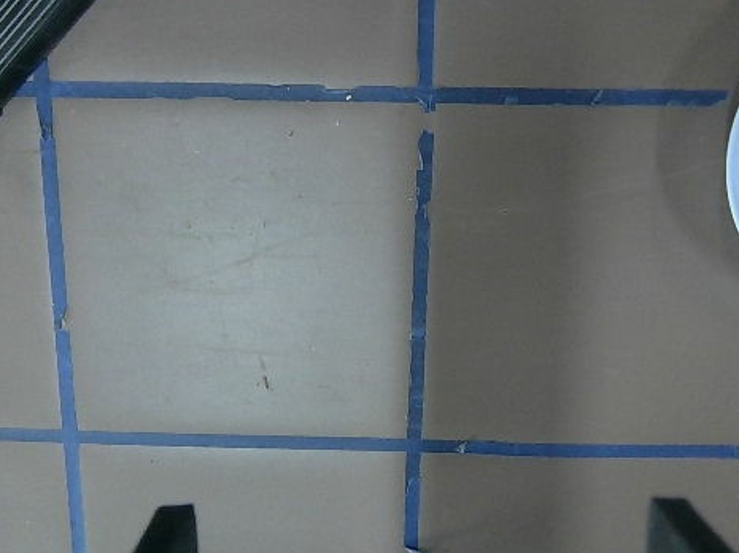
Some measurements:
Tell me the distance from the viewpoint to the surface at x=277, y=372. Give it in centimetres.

I'd say 51 centimetres.

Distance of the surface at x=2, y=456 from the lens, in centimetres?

53 centimetres, roughly.

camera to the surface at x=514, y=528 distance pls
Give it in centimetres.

Maybe 53 centimetres.

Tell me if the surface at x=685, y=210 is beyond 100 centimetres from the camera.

nope

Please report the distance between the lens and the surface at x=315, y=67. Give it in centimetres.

The camera is 45 centimetres from the surface at x=315, y=67.

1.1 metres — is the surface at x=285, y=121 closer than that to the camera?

yep

